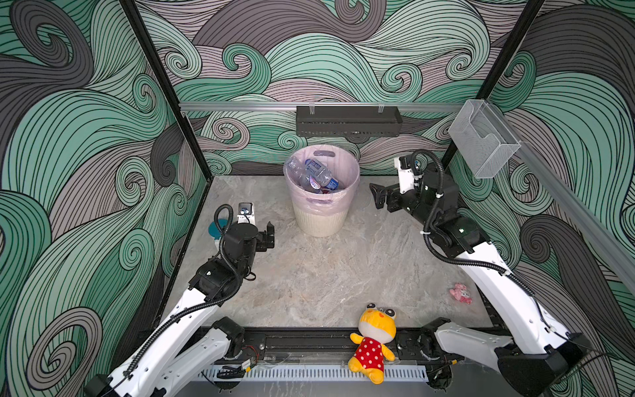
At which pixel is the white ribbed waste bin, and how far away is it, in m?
(311, 223), 0.926 m
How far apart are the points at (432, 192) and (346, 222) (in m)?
0.578
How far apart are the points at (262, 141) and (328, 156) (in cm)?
35.3
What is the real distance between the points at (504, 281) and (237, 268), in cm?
51.2
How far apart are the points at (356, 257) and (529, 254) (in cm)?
55.1
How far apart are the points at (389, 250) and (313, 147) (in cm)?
51.1
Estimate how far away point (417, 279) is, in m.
0.893
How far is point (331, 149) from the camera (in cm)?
93.5
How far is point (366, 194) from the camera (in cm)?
116.2
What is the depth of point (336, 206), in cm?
78.9
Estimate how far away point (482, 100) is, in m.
0.914
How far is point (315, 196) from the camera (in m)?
0.777
